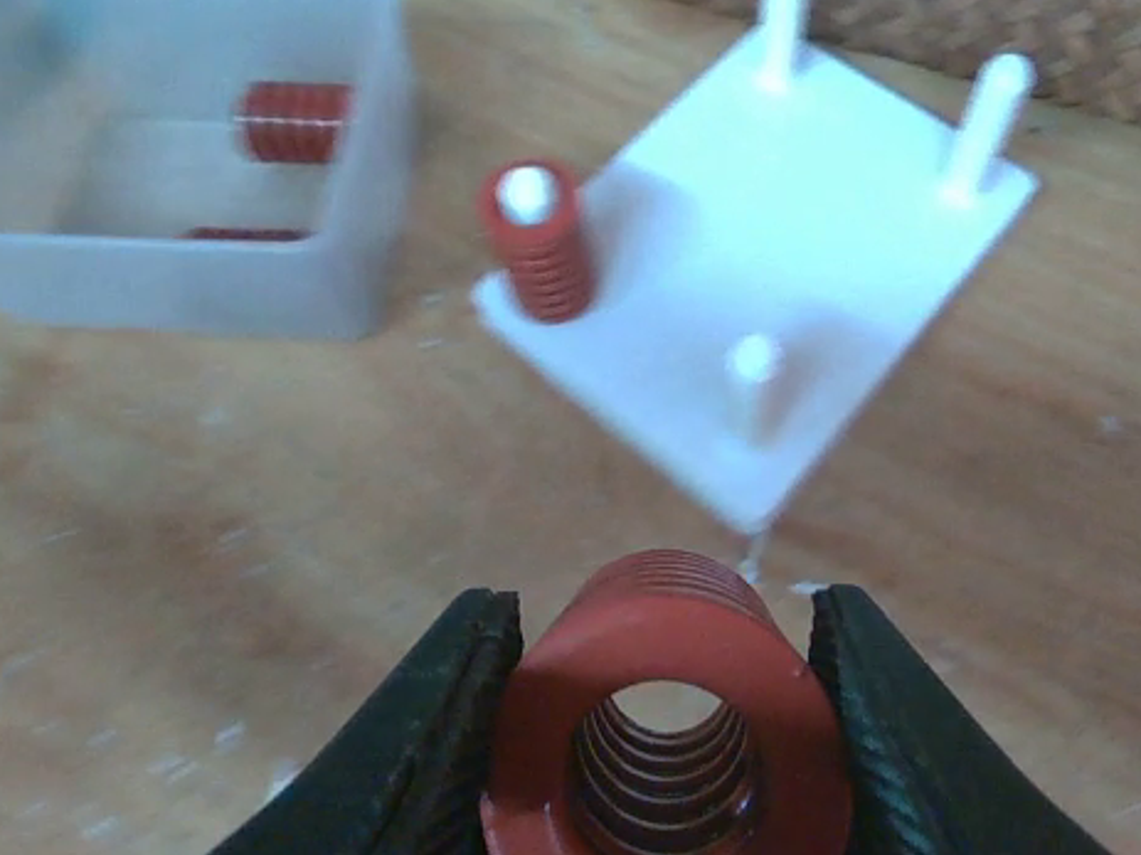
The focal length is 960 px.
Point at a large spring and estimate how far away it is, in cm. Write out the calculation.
Position in the image: (605, 806)
Edge pixels: (499, 724), (836, 724)
Apparent size = 836 − 499 = 337 px
Physical size ≈ 2.8 cm
Depth = focal length × physical size / apparent size = 960 × 2.8 / 337 = 8.0 cm
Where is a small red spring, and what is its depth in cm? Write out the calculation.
Position in the image: (287, 121)
Edge pixels: (291, 163), (295, 82)
Apparent size = √((295 − 291)² + (163 − 82)²) = 81 px
Physical size ≈ 2.9 cm
Depth = focal length × physical size / apparent size = 960 × 2.9 / 81 = 34.4 cm
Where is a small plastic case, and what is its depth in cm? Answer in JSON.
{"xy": [80, 173], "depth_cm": 36.1}
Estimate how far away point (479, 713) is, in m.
0.07
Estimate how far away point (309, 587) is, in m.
0.29
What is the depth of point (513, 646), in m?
0.09
